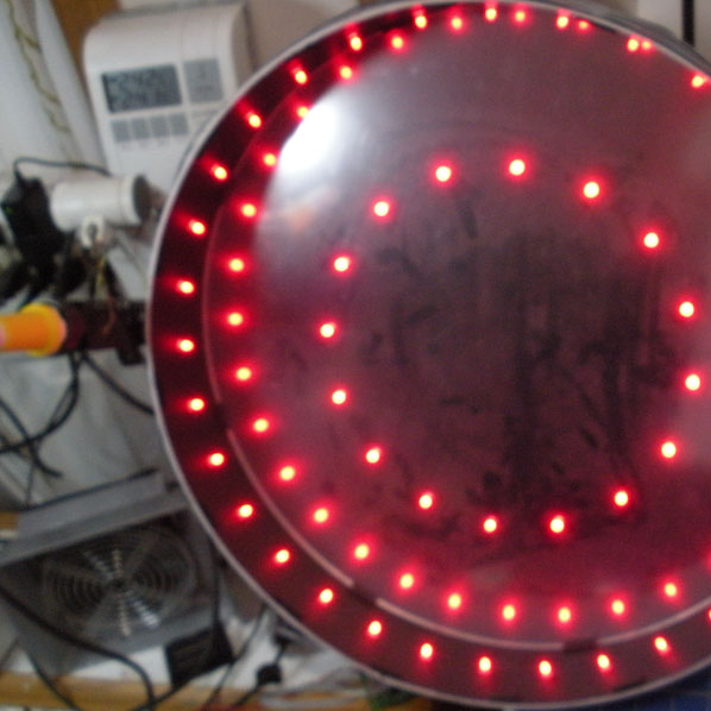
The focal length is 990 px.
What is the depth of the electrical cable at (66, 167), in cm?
84.0
